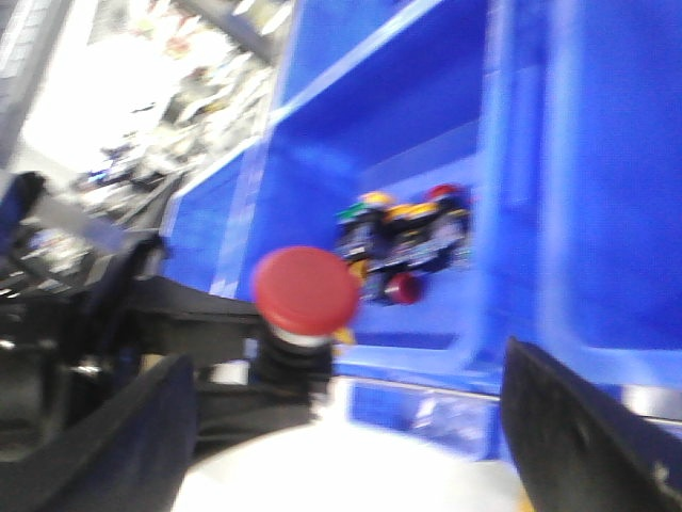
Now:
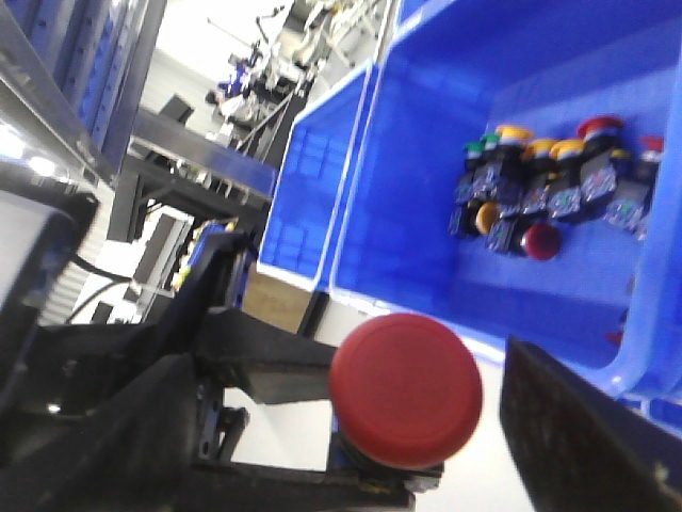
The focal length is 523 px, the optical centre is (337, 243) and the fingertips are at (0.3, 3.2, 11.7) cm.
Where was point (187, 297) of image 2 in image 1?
[114, 273]
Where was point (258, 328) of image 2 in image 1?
[180, 290]
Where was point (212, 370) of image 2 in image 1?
[139, 327]
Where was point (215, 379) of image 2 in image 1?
[139, 339]
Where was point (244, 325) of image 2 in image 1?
[168, 288]
